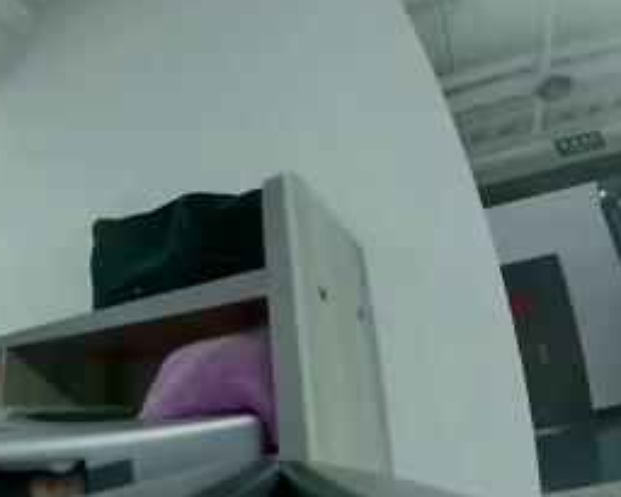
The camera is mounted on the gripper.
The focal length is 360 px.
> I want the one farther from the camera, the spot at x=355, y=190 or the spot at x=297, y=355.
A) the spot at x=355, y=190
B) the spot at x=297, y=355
A) the spot at x=355, y=190
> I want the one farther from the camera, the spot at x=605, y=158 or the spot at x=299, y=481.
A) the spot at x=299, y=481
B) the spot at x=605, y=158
B) the spot at x=605, y=158
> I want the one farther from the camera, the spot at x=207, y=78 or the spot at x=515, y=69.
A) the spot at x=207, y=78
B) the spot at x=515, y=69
B) the spot at x=515, y=69
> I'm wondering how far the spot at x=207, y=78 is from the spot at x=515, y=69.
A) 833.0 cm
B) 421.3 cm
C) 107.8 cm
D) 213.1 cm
D) 213.1 cm
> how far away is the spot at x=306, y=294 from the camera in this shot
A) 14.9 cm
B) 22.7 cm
A) 14.9 cm
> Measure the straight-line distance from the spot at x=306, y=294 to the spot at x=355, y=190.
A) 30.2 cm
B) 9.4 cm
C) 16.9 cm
C) 16.9 cm
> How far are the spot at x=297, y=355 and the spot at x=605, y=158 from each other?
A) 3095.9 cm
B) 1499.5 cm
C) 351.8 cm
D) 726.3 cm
C) 351.8 cm
